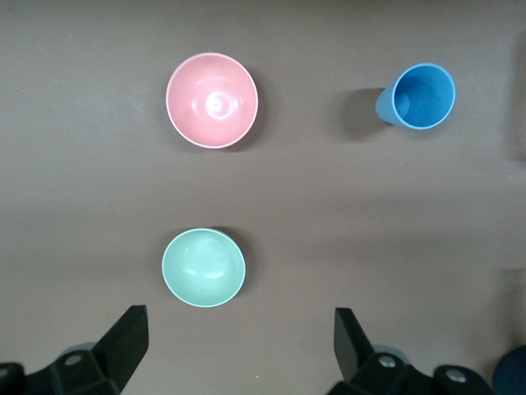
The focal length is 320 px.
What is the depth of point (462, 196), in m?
0.54
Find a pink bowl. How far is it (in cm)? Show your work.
Pixel: (210, 92)
Endpoints: (212, 53), (212, 147)
Apparent size = 147 - 53 = 94 px
True size ≈ 13.6 cm
Depth = focal length × true size / apparent size = 320 × 13.6 / 94 = 46.3 cm
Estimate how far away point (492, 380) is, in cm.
59.5
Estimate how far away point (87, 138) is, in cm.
52.7
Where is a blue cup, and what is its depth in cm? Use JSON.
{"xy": [417, 102], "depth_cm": 49.0}
